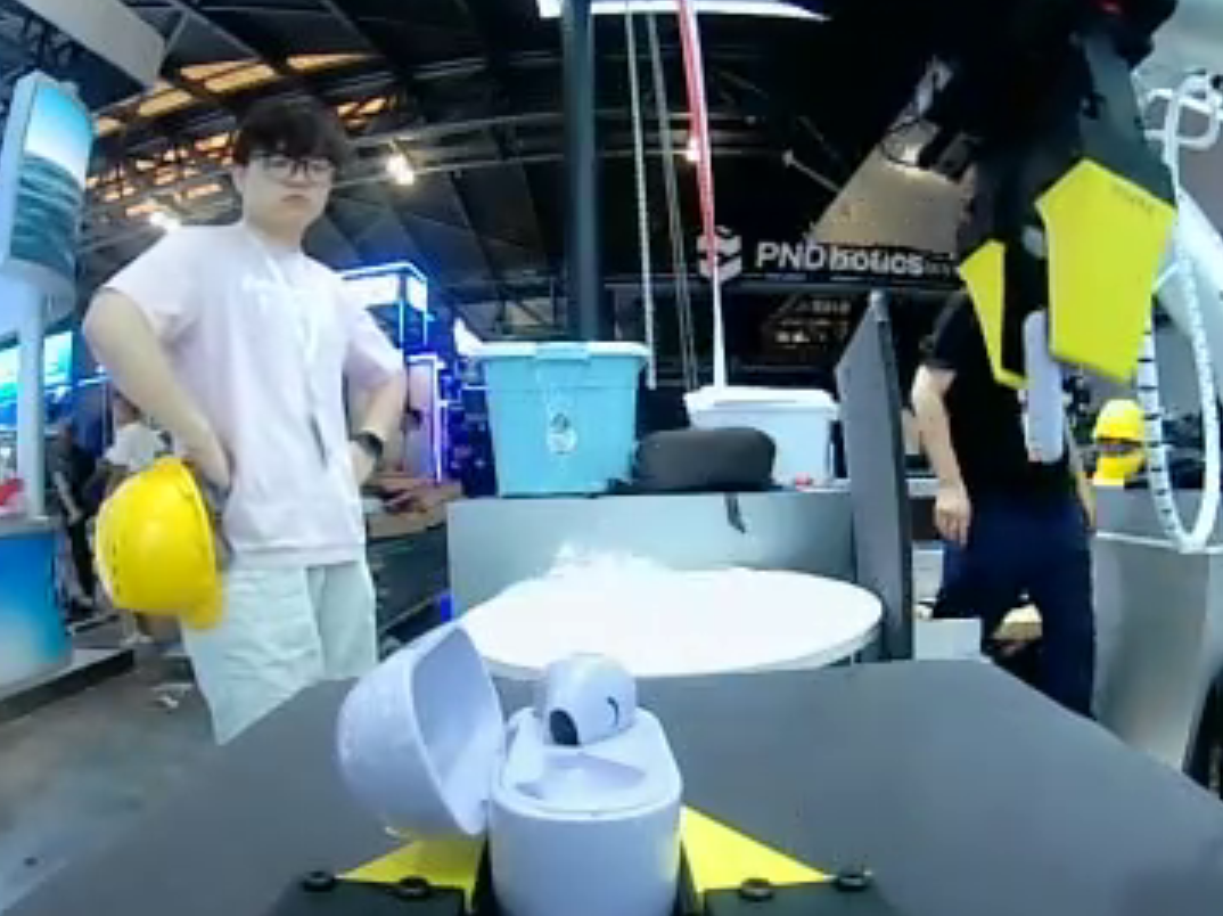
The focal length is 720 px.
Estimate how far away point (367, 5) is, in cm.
360.2
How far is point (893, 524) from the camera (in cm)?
98.9
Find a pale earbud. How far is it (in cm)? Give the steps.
Location: (585, 698)
Opposite edges: (542, 707), (633, 689)
Span in the image = √((633 − 542)² + (707 − 689)²) = 93 px
True span ≈ 1.3 cm
Distance from the camera = focal length × true span / span in the image = 720 × 1.3 / 93 = 10.1 cm
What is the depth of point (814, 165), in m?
4.94
